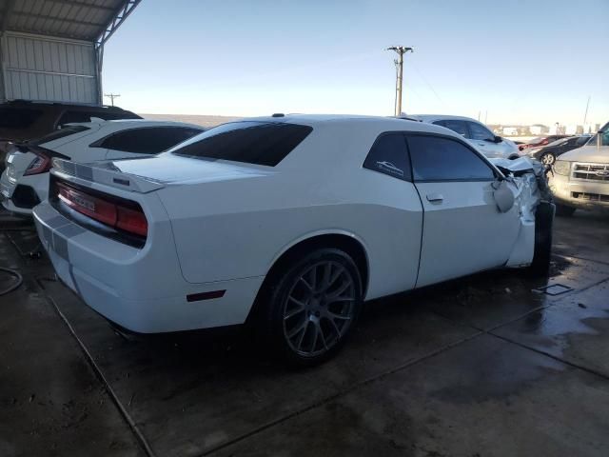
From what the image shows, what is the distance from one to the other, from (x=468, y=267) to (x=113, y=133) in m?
4.29

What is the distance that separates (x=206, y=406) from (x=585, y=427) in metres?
1.90

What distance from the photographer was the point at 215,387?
2.73 metres

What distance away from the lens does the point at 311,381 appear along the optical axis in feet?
9.24

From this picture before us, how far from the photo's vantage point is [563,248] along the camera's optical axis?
20.3 ft

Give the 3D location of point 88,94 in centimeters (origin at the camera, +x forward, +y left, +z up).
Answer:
(1664, 733, 455)

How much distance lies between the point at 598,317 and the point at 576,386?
130cm

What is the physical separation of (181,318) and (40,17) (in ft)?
50.7

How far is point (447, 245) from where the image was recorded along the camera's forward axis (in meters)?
3.55

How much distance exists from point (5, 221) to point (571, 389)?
700cm

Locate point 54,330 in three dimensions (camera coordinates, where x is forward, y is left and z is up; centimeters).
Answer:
(342, 175, -72)

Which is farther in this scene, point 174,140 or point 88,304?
point 174,140

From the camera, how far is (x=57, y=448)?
2.21 metres

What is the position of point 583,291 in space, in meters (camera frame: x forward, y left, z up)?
(4.44, -2.54, -0.57)

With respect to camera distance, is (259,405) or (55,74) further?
(55,74)

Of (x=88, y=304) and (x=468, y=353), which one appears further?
(x=468, y=353)

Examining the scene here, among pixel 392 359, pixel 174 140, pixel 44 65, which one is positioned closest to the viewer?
pixel 392 359

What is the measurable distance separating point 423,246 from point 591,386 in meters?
1.27

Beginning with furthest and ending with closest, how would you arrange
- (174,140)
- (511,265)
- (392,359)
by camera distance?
(174,140), (511,265), (392,359)

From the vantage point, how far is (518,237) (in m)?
4.29

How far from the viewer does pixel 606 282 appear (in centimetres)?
474

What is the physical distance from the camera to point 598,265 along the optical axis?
17.6 ft

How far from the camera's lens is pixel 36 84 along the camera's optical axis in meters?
15.5
